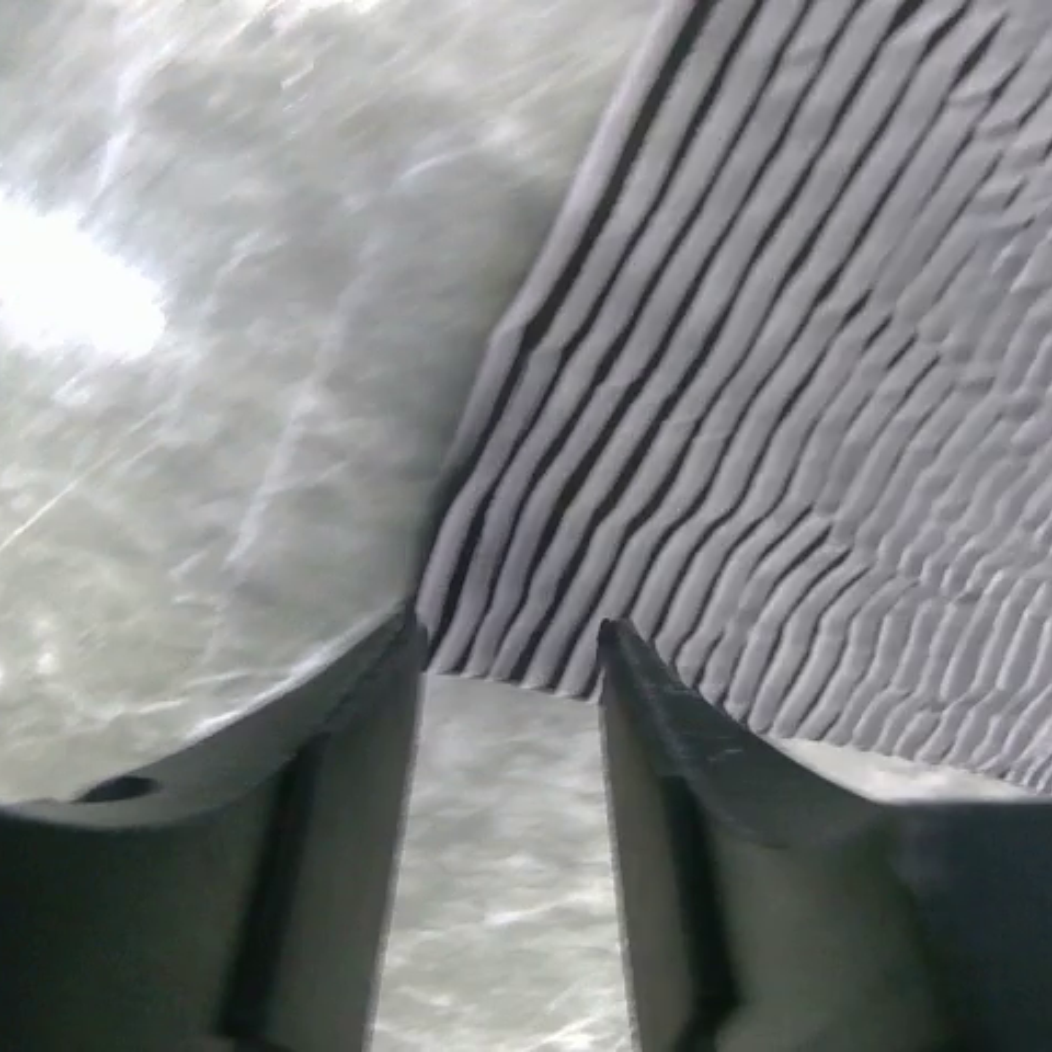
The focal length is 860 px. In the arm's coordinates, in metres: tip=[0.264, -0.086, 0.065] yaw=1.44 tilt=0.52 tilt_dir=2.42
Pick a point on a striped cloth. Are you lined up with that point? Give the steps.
Striped cloth: pixel (860, 399)
Going straight down, the gripper lands at: (445, 506)
Gap right in the picture ≈ 0.103 m
Gap up in the picture ≈ 0.019 m
Picture right, in the arm's axes = (cos(yaw), sin(yaw)) = (cos(1.44), sin(1.44)) = (0.130, 0.991)
Picture up, in the arm's axes = (-sin(yaw), cos(yaw)) = (-0.991, 0.130)
Move = gap right · picture right + gap up · picture up = 0.103 · (0.130, 0.991) + 0.019 · (-0.991, 0.130) = (-0.005, 0.105) m
Target = tip + move = (0.264, -0.086) + (-0.005, 0.105) = (0.259, 0.019) m
Distance to move = √((-0.005)² + 0.105²) = 0.105 m
Lined up (within 0.02 m)? 0.105 ≥ 0.02, so no
